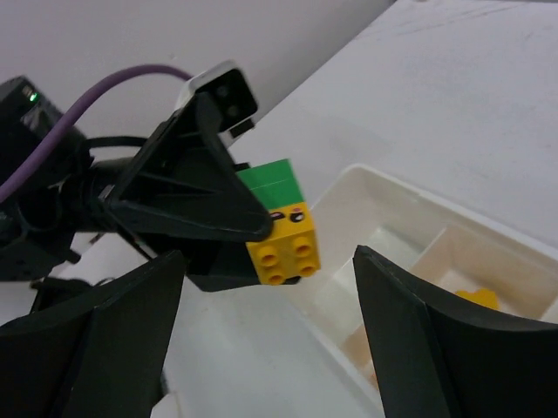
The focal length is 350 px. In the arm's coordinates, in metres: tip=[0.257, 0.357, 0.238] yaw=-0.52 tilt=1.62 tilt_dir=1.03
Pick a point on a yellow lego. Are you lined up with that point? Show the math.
Yellow lego: pixel (283, 244)
Where the gripper would land if lowered straight down: (273, 260)
Gap right in the image: about 0.005 m
Gap up in the image: about 0.007 m
Image right, in the arm's axes = (cos(yaw), sin(yaw)) = (cos(-0.52), sin(-0.52)) = (0.868, -0.497)
Image up, in the arm's axes = (-sin(yaw), cos(yaw)) = (0.497, 0.868)
Move = gap right * image right + gap up * image up = 0.005 * (0.868, -0.497) + 0.007 * (0.497, 0.868) = (0.008, 0.004) m
Goal = tip + move = (0.257, 0.357) + (0.008, 0.004) = (0.265, 0.361) m
Distance to move = sqrt(0.008^2 + 0.004^2) = 0.009 m
Lined up (within 0.02 m)? 0.009 < 0.02, so yes
